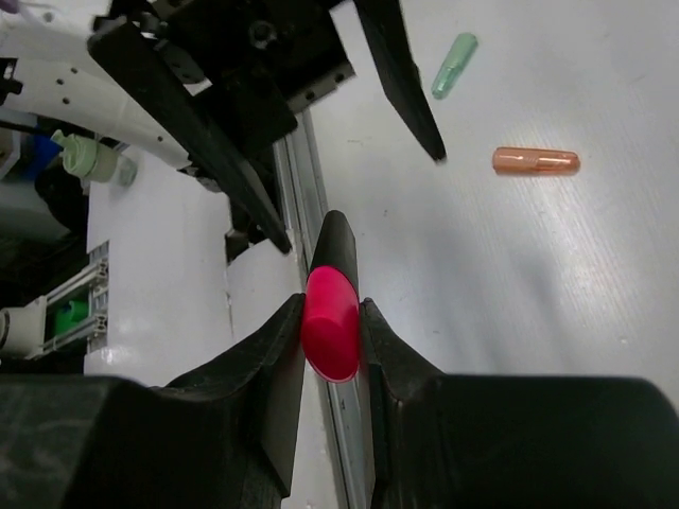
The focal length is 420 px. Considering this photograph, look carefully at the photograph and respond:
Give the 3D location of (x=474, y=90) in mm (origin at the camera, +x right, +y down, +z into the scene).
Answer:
(154, -197, 506)

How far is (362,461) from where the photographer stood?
1.589 ft

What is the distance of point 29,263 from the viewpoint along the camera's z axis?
2.713 metres

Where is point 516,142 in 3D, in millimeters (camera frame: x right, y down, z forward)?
(187, -122, 463)

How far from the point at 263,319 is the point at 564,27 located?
1.728 ft

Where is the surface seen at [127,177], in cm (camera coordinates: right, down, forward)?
(-49.0, -16.4, 91.7)

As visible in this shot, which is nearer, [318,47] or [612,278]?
[318,47]

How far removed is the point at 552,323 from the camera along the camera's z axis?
0.403 meters

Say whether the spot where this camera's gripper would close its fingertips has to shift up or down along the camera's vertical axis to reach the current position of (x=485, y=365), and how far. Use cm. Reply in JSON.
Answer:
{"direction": "down", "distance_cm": 9.9}

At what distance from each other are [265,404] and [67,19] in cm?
34.4

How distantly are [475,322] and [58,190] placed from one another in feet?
9.101

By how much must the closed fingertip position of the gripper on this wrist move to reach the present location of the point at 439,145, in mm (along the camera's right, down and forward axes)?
(50, -71, 54)

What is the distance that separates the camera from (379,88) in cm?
58.9

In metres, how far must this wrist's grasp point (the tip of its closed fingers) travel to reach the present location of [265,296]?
0.480

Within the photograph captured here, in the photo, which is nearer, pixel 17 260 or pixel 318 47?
pixel 318 47

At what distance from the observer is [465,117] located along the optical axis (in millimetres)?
505

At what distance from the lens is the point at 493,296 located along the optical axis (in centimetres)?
44.0

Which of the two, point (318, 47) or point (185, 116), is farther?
point (318, 47)

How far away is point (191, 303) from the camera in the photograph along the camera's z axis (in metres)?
0.712

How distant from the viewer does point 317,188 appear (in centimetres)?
61.3

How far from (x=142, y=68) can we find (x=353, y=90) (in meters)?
0.478

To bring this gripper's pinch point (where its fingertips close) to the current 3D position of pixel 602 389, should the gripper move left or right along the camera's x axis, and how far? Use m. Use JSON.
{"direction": "right", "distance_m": 0.026}

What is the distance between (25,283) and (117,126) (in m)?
2.833

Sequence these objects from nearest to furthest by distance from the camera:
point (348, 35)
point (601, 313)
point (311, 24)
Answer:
1. point (311, 24)
2. point (601, 313)
3. point (348, 35)

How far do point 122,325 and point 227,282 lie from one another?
0.305 m

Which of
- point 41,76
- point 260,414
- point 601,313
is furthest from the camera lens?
point 41,76

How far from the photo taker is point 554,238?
0.419 meters
